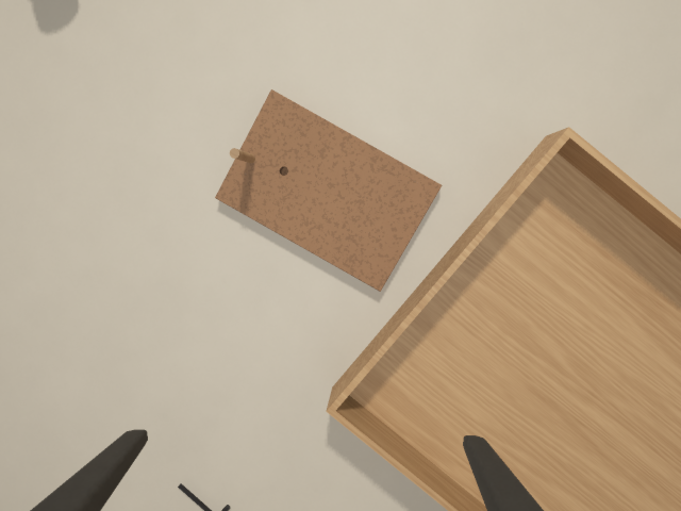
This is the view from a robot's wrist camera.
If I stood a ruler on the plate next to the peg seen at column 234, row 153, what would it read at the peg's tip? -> 4.0 cm.
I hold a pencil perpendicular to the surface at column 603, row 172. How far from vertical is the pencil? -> 89°.
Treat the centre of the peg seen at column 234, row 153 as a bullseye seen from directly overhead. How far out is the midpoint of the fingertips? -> 10.9 cm.
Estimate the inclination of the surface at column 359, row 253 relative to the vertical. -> 90°.
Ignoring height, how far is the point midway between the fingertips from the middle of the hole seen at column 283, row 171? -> 9.0 cm.
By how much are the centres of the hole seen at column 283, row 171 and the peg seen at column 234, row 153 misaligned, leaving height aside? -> 2.3 cm.
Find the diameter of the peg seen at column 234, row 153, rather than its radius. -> 0.6 cm.
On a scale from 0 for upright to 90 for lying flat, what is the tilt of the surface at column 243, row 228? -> 90°.
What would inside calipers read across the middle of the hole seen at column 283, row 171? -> 0.6 cm.
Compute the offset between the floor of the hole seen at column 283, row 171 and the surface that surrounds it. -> 0.8 cm.
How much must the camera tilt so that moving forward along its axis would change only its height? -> 7°.
